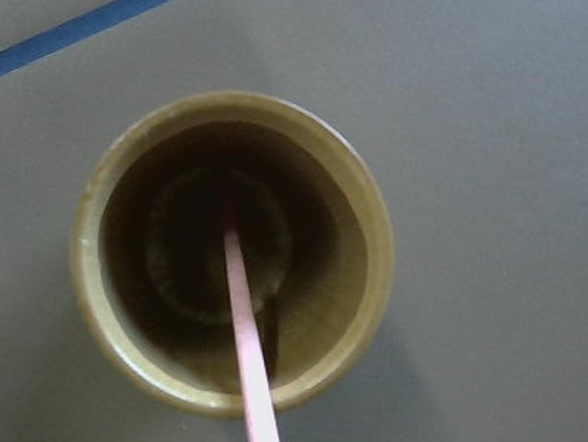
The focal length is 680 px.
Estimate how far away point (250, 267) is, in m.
0.290
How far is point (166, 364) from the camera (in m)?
0.188
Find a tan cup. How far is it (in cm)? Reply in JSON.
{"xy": [147, 247], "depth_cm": 28.6}
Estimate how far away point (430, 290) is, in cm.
30.2
